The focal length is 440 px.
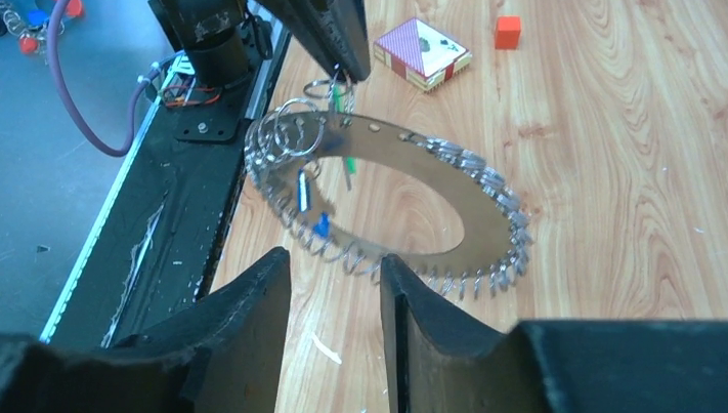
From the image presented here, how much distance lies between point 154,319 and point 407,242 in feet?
0.753

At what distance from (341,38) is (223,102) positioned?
1.285 ft

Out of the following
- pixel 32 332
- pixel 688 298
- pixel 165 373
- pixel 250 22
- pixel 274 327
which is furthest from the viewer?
pixel 250 22

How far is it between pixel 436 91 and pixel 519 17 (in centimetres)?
13.1

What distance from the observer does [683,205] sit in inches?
15.28

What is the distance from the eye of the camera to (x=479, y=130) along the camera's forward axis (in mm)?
451

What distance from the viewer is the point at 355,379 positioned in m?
0.334

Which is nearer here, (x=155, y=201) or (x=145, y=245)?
(x=145, y=245)

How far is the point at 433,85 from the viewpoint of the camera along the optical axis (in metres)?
0.479

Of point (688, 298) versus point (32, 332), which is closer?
point (688, 298)

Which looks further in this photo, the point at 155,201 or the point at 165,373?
the point at 155,201

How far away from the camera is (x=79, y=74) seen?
55.2 cm

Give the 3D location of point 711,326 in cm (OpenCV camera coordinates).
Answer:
(2.7, 0.9, 3.5)

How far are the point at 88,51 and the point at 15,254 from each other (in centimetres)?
30.1

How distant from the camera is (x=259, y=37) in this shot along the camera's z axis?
1.774 ft

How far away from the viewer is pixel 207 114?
0.485m

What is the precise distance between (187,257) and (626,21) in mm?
552

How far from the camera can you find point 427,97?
0.481 meters

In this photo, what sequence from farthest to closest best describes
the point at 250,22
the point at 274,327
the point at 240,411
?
the point at 250,22 → the point at 274,327 → the point at 240,411

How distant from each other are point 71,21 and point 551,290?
71.2cm

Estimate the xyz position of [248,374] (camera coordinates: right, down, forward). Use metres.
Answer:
(-0.024, 0.035, 0.092)

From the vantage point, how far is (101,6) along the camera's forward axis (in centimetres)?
62.7

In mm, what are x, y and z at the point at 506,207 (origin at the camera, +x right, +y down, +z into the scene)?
(55, 0, 171)
